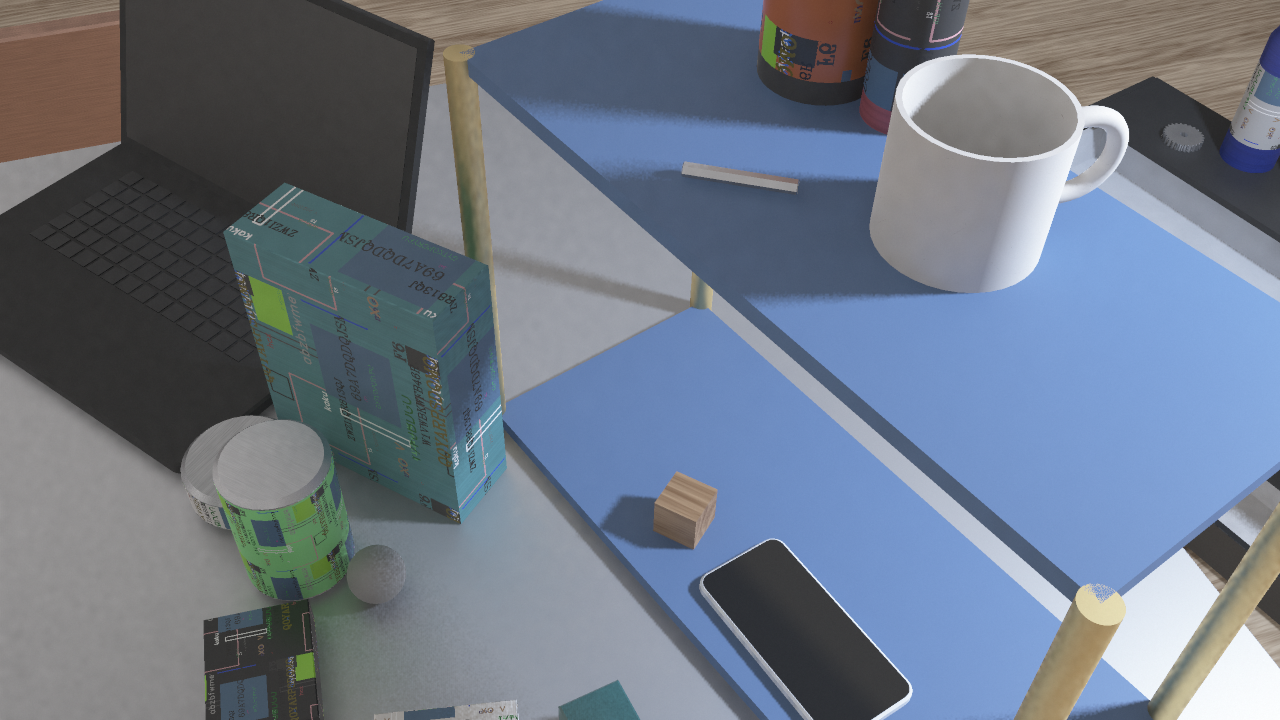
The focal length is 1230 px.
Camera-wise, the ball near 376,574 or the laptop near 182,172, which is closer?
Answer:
That would be the ball.
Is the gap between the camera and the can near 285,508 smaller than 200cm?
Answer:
Yes.
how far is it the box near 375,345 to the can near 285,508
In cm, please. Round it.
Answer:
Roughly 12cm.
